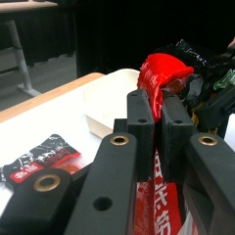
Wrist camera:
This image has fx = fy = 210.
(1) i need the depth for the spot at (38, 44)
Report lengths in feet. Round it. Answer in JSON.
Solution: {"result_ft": 8}
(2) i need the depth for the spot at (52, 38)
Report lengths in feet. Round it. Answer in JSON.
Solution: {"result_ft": 8}
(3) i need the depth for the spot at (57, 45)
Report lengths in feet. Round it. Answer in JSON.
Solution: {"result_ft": 8}
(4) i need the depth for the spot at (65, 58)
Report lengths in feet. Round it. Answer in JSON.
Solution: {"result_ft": 9}
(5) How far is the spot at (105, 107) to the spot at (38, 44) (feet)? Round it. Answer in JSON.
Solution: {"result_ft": 7}
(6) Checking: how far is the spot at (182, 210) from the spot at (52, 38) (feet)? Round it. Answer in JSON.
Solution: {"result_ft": 9}
